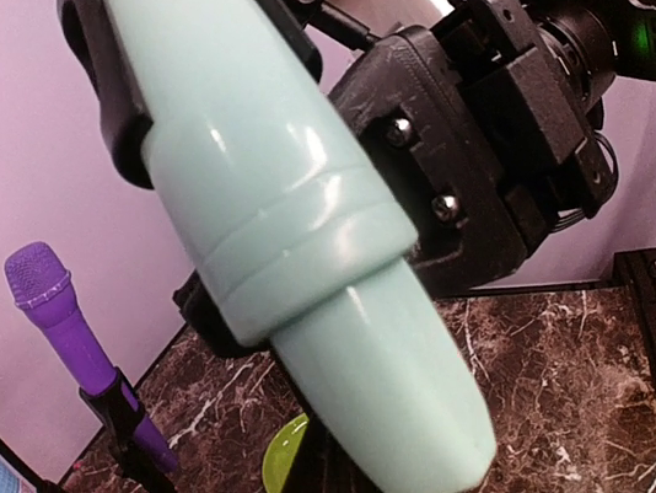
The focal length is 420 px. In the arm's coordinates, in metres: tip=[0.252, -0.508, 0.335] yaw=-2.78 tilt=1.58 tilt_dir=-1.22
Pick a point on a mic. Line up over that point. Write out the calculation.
Mic: at (39, 280)
Going straight down, the gripper lands at: (338, 425)
Offset right in the picture ≈ -0.206 m
Offset up in the picture ≈ 0.131 m
Picture right, in the arm's axes = (cos(yaw), sin(yaw)) = (cos(-2.78), sin(-2.78)) = (-0.935, -0.354)
Picture up, in the arm's axes = (-sin(yaw), cos(yaw)) = (0.354, -0.935)
Move = offset right * picture right + offset up * picture up = -0.206 * (-0.935, -0.354) + 0.131 * (0.354, -0.935) = (0.239, -0.050) m
New position = tip + move = (0.252, -0.508) + (0.239, -0.050) = (0.491, -0.558) m
Distance to move = sqrt(0.239^2 + (-0.050)^2) = 0.244 m
Lined up before the move (within 0.02 m)? 0.244 >= 0.02, so no
